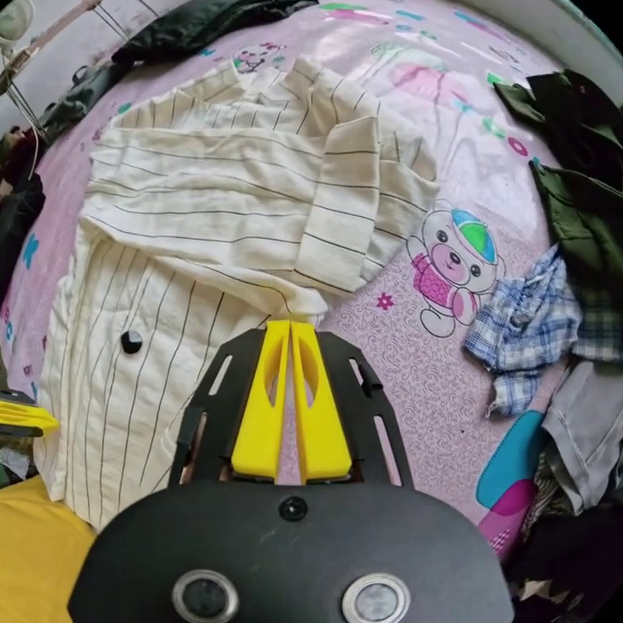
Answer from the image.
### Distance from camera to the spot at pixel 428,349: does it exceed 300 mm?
No

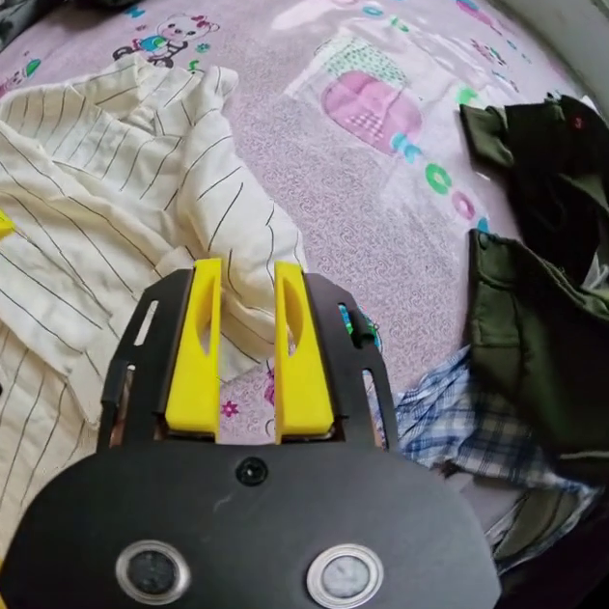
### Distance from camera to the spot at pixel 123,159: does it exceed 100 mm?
Yes

